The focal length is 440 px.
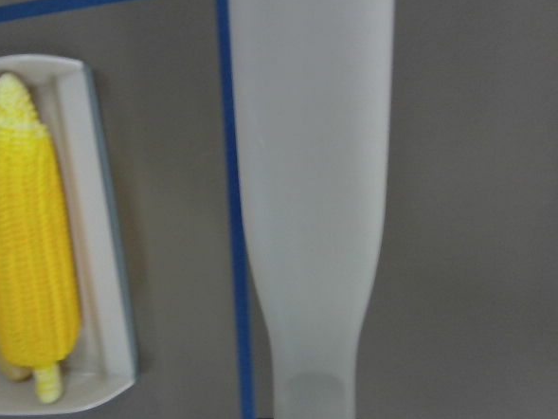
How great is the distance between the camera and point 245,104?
104 millimetres

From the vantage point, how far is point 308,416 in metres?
0.113

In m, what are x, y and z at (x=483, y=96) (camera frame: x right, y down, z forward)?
(0.109, -0.060, 0.235)

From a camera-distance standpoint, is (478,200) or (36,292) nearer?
(478,200)

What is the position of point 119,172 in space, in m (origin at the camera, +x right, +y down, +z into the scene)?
(-0.104, -0.024, 0.284)

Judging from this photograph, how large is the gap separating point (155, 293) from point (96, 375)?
3.25 inches

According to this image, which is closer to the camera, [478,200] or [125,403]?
[478,200]

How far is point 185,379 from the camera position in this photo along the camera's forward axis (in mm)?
304

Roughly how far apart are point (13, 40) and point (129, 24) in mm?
85

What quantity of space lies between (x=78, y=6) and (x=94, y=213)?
5.16 inches

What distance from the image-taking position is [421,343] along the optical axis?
26.6 cm

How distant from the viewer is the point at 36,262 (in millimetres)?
270

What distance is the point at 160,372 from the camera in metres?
0.307

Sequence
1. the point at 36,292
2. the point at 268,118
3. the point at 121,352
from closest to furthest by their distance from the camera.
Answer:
the point at 268,118
the point at 36,292
the point at 121,352

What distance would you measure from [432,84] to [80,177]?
0.742 feet

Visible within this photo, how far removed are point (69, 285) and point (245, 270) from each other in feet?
0.387

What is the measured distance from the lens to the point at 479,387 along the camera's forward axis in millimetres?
264

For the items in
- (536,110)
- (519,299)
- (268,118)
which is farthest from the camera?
(519,299)

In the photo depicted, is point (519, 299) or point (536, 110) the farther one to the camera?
point (519, 299)

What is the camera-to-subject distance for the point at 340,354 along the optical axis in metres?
0.110

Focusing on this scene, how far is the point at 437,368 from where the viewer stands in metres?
0.267

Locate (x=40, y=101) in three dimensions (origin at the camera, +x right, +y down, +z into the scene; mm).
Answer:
(-156, -70, 283)

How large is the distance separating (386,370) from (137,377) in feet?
0.568
